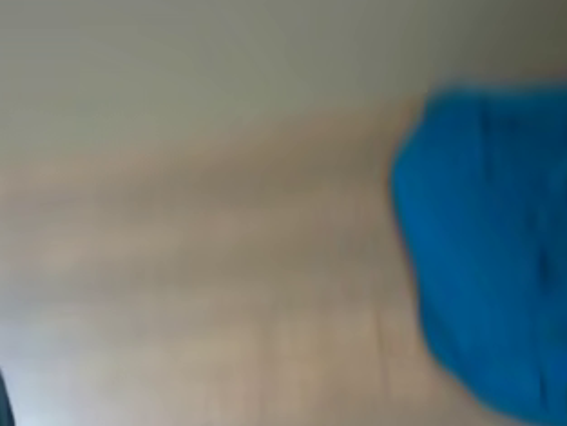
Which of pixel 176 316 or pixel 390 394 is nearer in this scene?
pixel 390 394

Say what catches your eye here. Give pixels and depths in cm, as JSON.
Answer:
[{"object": "blue garment", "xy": [566, 260], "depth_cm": 53.6}]

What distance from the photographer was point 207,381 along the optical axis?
0.546 m

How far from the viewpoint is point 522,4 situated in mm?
658

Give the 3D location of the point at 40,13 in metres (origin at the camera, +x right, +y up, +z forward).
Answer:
(-0.255, 0.210, 0.617)

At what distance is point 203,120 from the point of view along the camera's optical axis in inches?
29.60

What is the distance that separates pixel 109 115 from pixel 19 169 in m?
0.153

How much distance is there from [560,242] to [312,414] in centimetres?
28.1

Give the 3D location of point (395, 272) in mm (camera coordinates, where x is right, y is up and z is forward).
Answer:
(113, -59, 588)

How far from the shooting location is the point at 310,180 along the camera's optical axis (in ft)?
2.252

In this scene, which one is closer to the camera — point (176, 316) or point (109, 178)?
point (176, 316)

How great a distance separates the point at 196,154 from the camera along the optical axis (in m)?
0.744

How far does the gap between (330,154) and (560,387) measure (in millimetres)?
360

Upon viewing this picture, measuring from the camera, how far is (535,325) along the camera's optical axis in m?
0.506

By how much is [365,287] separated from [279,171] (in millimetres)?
192

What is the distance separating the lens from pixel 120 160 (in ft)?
2.486

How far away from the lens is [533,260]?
0.540 meters
